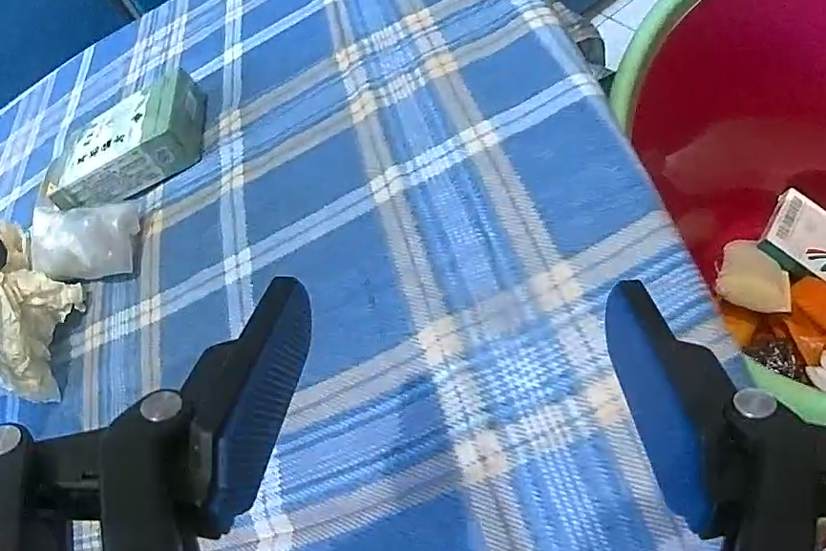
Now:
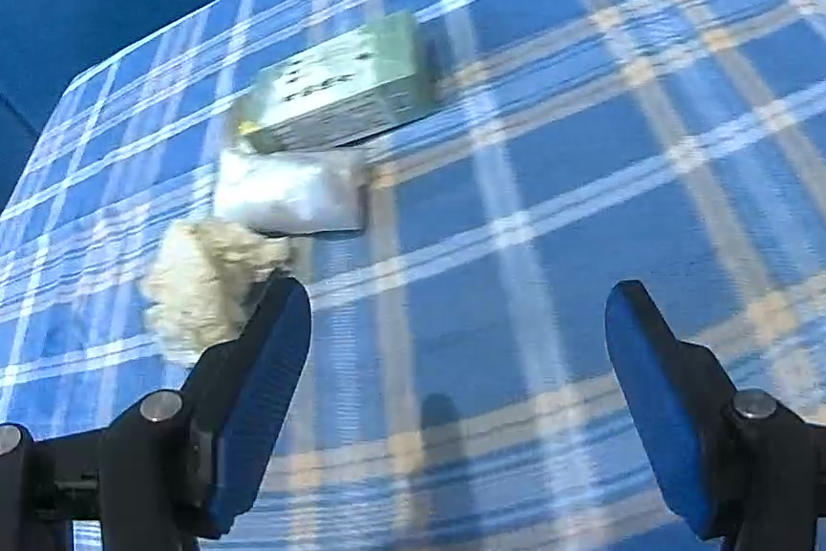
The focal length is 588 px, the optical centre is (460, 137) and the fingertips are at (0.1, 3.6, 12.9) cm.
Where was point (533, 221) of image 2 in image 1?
[254, 257]
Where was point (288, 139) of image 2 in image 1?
[82, 197]
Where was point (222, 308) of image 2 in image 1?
[23, 346]
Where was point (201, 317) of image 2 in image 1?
[9, 354]
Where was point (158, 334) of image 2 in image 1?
out of view
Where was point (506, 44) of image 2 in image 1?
[262, 90]
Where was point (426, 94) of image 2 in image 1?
[193, 145]
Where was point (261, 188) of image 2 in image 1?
[55, 241]
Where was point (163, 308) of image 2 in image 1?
out of view
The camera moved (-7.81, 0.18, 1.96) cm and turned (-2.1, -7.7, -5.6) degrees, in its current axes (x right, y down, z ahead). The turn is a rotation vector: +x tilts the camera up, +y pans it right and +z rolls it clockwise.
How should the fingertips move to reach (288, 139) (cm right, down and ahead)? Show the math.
In image 1: (82, 197)
Lens distortion: too large to triangulate
Estimated depth ≈ 25.2 cm
Right of the camera ≈ -7.6 cm
Down from the camera ≈ 0.1 cm
Offset = (right, down, depth) - fingertips = (-7.6, 0.1, 25.2) - (0.1, 3.6, 12.9) = (-7.7, -3.5, 12.3) cm
Between the fingers? no
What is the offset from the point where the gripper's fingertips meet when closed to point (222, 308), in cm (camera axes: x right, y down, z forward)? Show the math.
In image 1: (23, 346)
Lens distortion: too large to triangulate
Estimated depth ≈ 18.8 cm
Right of the camera ≈ -8.4 cm
Down from the camera ≈ 6.0 cm
Offset = (right, down, depth) - fingertips = (-8.4, 6.0, 18.8) - (0.1, 3.6, 12.9) = (-8.5, 2.4, 5.9) cm
Between the fingers? no
